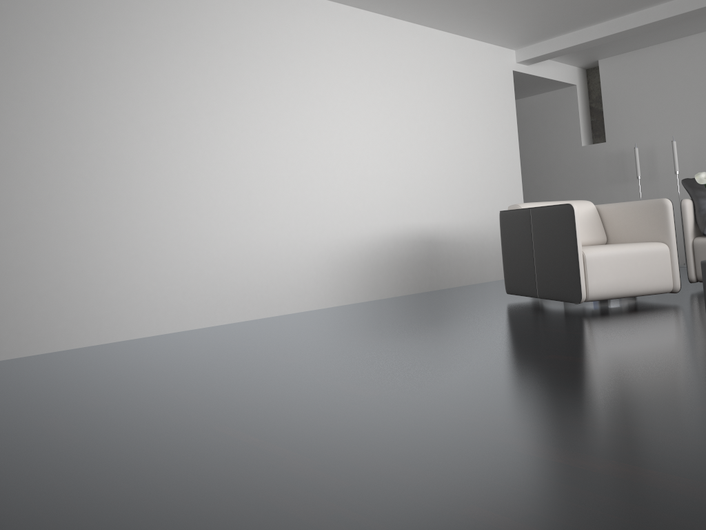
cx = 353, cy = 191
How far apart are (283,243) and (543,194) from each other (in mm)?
4659

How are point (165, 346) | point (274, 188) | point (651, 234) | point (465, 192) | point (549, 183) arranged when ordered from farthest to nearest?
point (549, 183) → point (465, 192) → point (274, 188) → point (651, 234) → point (165, 346)

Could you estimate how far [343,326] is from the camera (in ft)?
12.1

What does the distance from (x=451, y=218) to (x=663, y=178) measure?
2.82 metres

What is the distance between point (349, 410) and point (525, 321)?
182 cm

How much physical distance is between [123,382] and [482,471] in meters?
1.70

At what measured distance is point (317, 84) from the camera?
487 centimetres

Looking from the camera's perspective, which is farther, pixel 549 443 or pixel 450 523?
pixel 549 443

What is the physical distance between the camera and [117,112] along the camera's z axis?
379 centimetres

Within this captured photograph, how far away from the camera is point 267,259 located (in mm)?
4403

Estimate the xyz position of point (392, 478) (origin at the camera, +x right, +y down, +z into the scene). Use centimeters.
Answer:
(9, 64, 135)

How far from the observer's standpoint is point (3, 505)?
134cm

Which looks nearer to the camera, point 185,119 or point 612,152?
point 185,119

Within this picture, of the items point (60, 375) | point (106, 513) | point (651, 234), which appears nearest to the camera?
point (106, 513)

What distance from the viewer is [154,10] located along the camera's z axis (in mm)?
4010

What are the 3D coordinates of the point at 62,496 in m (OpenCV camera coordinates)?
(-0.66, 0.69, 1.37)

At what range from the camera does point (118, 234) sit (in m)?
3.72

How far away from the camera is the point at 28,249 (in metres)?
3.38

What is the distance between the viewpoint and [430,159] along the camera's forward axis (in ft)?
18.7

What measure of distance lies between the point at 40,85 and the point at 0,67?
22 cm

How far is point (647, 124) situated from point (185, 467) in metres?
6.86

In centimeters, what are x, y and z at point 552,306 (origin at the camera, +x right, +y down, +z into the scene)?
(131, 75, 398)

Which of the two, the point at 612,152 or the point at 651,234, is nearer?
the point at 651,234
